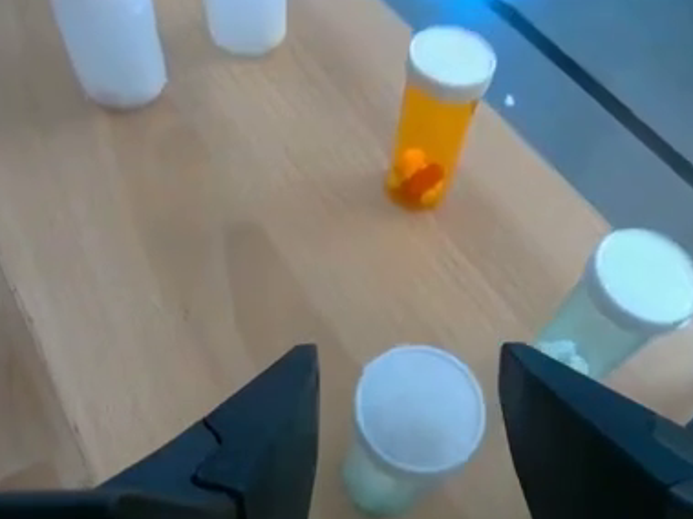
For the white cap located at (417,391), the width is 2.6 centimeters.
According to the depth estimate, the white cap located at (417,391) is 11.8 centimeters from the camera.
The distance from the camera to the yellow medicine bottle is 17.5 centimeters.
